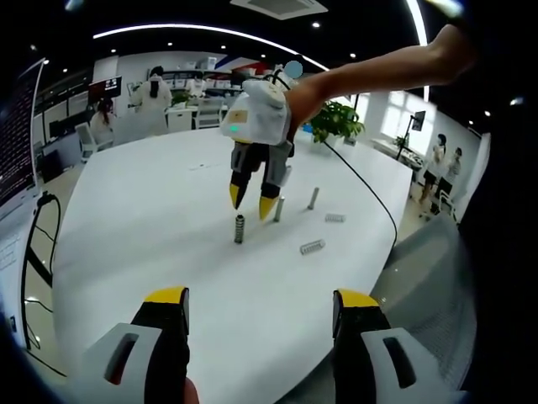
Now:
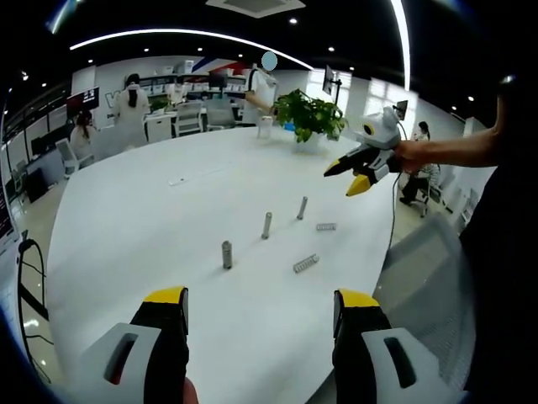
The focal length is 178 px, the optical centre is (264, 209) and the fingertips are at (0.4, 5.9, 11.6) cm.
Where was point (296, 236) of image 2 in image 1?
[305, 223]
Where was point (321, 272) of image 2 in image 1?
[327, 257]
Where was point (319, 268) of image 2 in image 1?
[324, 253]
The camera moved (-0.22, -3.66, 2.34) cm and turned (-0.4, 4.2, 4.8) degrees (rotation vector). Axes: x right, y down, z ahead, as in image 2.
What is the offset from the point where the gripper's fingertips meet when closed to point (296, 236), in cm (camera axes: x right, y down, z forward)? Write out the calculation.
Match in image 1: (305, 223)
Lens distortion: too large to triangulate
Estimated depth ≈ 36.6 cm
Right of the camera ≈ 6.6 cm
Down from the camera ≈ 5.8 cm
Offset = (right, down, depth) − fingertips = (6.6, 5.8, 36.6) − (0.4, 5.9, 11.6) = (6.2, -0.1, 25.0) cm
Between the fingers? no
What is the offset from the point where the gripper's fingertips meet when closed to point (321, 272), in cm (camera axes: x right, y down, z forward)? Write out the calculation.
Match in image 1: (327, 257)
Lens distortion: too large to triangulate
Estimated depth ≈ 29.5 cm
Right of the camera ≈ 10.3 cm
Down from the camera ≈ 11.4 cm
Offset = (right, down, depth) − fingertips = (10.3, 11.4, 29.5) − (0.4, 5.9, 11.6) = (9.9, 5.5, 17.9) cm
Between the fingers? no
